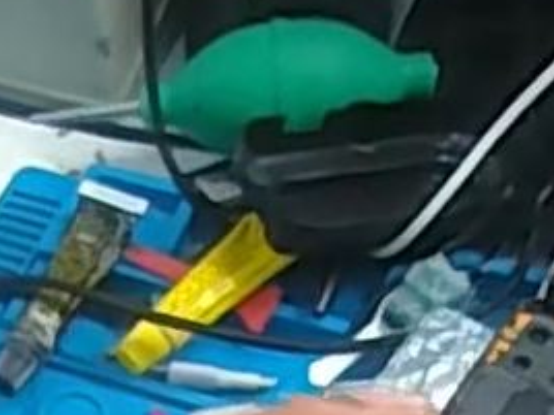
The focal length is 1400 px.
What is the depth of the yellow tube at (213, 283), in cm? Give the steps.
Edge pixels: (117, 361), (268, 237)
Physical size ≈ 6.6 cm
Size in pixels = √((268 − 117)² + (361 − 237)²) = 195 px
Distance = focal length × physical size / size in pixels = 1400 × 6.6 / 195 = 47.4 cm
